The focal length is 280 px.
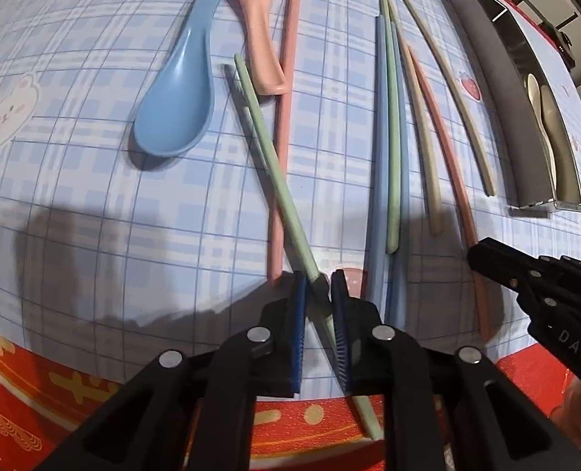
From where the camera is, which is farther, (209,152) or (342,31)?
(342,31)

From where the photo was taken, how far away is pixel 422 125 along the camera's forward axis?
6.31 inches

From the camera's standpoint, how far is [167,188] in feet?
0.407

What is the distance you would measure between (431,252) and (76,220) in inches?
7.73

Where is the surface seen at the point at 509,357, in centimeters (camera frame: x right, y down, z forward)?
(17.6, 10.7, 16.4)

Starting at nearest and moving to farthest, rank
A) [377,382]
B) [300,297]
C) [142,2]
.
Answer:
1. [377,382]
2. [300,297]
3. [142,2]

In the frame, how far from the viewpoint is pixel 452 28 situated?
200 mm

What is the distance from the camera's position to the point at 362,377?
2.59 inches

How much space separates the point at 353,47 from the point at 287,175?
0.111 meters

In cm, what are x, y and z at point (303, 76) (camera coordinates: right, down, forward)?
(0.6, -9.3, 14.8)

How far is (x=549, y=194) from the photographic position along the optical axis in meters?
0.146

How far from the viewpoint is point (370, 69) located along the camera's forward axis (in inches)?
6.34

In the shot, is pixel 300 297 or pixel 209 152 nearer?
pixel 300 297

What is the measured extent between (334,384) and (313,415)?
0.021 metres

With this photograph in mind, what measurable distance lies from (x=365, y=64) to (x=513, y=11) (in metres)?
0.531

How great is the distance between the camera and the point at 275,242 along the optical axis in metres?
0.131

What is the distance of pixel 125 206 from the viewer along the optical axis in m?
0.118

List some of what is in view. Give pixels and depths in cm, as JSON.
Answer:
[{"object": "green chopstick", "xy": [278, 175], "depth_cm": 13.2}]
